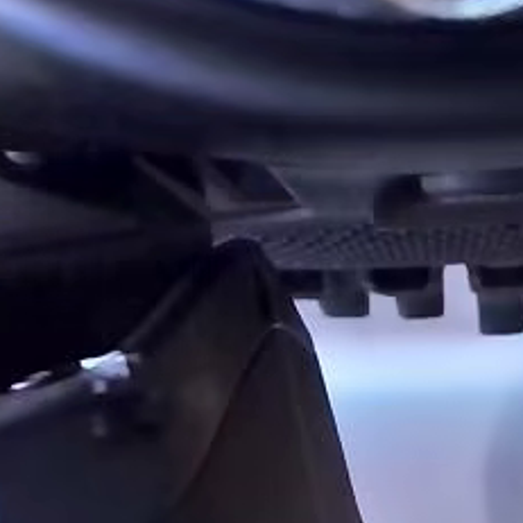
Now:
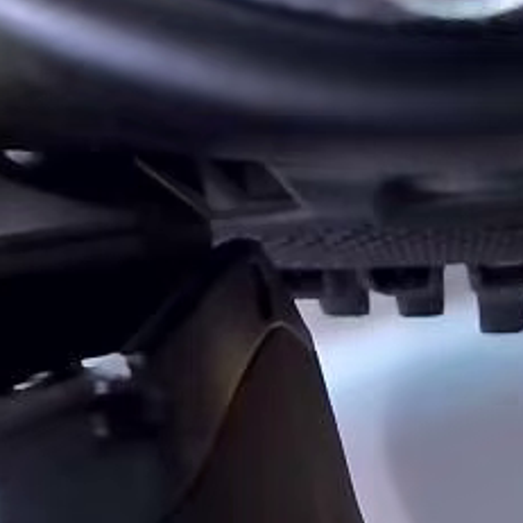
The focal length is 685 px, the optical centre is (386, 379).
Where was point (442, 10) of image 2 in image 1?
moved
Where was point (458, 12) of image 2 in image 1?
moved
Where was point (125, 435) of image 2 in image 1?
on the gripper
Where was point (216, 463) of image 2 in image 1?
on the gripper
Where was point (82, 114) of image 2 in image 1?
on the gripper
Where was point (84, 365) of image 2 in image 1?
on the gripper
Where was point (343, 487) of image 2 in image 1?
on the gripper
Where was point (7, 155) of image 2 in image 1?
on the gripper
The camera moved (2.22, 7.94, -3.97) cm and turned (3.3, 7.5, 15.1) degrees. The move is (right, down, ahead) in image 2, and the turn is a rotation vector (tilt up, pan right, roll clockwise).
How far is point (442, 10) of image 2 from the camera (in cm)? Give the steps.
Match in image 1: it moved, so can't triangulate
Estimated depth ≈ 5.4 cm
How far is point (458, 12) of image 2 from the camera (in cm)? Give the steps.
Match in image 1: it moved, so can't triangulate
Estimated depth ≈ 5.4 cm
